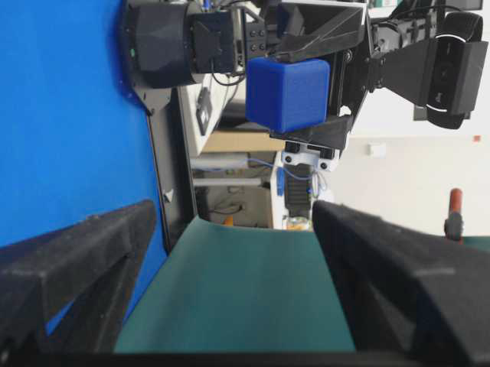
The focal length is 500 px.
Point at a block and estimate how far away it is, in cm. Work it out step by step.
Pixel: (287, 93)
Endpoints: (246, 94), (327, 97)
Apparent size = sqrt((327 - 246)^2 + (97 - 94)^2) = 81 px
Actual size ≈ 5.2 cm
Depth = focal length * actual size / apparent size = 500 * 5.2 / 81 = 32.1 cm
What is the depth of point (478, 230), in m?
3.030
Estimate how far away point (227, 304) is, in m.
0.761
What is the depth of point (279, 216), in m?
2.465
